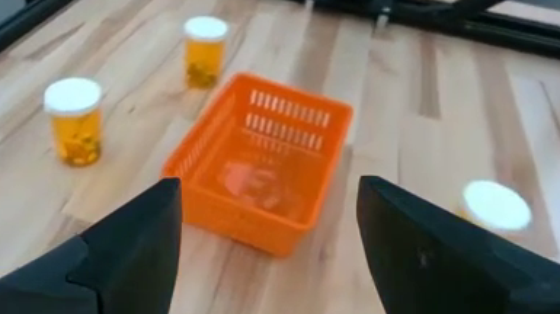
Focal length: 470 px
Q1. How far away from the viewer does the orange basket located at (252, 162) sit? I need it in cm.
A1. approx. 43.1 centimeters

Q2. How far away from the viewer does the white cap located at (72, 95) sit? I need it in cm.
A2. approx. 38.0 centimeters

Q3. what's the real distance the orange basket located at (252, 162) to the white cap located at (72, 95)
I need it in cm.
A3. approx. 16.7 centimeters

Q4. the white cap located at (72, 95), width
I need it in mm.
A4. approx. 43 millimeters

